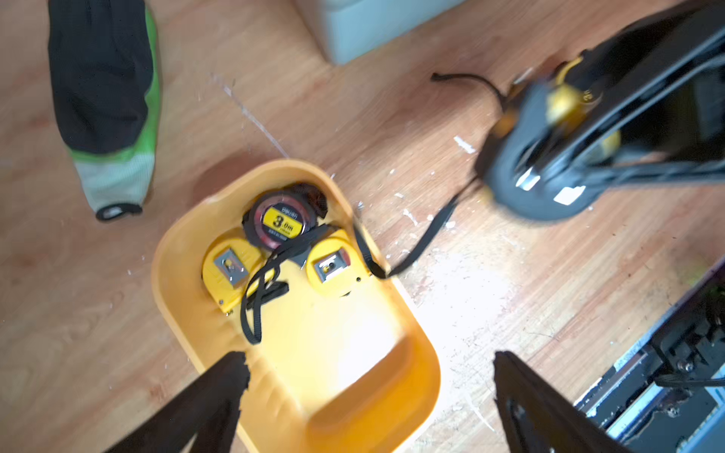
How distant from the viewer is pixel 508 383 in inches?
3.44

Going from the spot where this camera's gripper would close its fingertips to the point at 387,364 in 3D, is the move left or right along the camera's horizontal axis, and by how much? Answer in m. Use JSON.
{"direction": "right", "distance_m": 0.025}

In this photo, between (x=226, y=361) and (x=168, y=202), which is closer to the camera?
(x=226, y=361)

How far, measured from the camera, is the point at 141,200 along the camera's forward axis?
241mm

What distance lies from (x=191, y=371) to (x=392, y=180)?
10.90 inches

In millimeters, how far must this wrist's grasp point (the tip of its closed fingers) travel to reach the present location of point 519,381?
51

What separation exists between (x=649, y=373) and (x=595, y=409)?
7.9 cm

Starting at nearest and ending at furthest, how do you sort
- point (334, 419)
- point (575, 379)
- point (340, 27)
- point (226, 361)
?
point (226, 361)
point (340, 27)
point (334, 419)
point (575, 379)

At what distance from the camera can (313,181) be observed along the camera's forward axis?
234 millimetres

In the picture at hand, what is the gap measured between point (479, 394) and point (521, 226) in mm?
182

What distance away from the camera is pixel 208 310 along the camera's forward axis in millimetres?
236

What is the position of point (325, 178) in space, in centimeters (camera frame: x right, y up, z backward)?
(-3.3, 3.4, -21.5)

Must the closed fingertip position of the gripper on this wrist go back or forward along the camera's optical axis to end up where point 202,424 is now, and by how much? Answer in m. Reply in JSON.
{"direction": "back", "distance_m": 0.021}

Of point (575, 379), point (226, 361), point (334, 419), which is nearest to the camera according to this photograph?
point (226, 361)

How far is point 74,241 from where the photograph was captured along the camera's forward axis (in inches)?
9.88

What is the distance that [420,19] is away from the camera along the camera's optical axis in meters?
0.290

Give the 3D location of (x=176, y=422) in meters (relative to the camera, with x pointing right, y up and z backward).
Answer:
(-0.048, -0.048, -0.064)

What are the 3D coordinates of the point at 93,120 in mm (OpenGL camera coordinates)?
(-262, 91, -244)

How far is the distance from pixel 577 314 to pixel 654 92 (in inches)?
10.15

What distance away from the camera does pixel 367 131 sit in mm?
286

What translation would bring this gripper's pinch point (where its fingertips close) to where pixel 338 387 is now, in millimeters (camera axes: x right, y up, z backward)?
(-26, -111, -168)

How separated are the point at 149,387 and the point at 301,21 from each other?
39.3 cm

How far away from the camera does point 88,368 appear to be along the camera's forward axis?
24.5 cm

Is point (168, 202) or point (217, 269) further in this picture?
point (168, 202)

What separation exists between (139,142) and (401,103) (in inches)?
10.69

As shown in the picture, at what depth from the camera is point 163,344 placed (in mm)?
253
